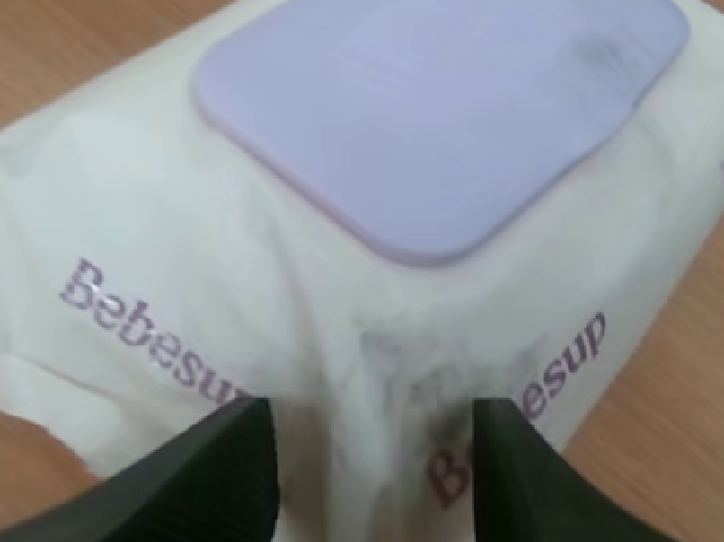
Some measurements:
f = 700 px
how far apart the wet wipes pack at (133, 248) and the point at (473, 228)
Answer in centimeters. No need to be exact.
6 cm
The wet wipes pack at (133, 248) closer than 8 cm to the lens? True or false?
False
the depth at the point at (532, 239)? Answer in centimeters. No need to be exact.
13 cm
